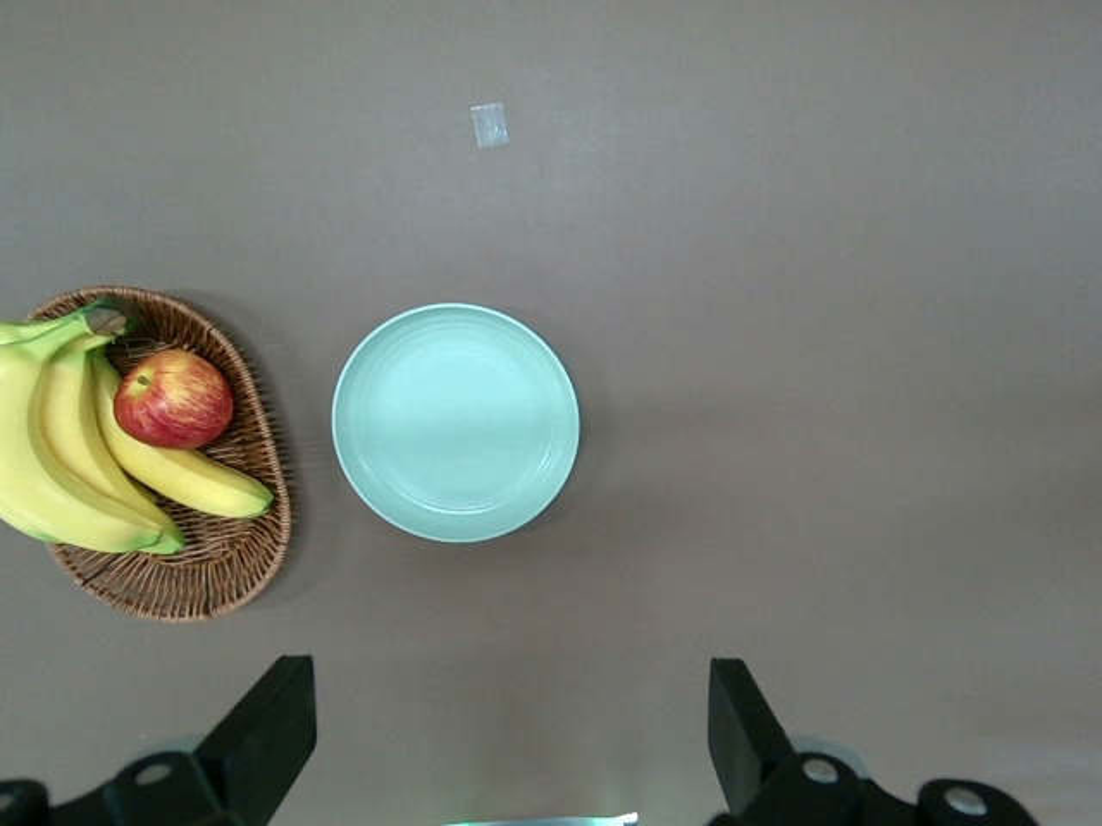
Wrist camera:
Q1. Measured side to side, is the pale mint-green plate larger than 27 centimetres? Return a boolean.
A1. False

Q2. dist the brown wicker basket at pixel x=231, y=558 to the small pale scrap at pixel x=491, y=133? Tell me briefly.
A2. About 41.4 centimetres.

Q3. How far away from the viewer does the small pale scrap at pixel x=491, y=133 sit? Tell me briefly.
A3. Around 51.2 centimetres.

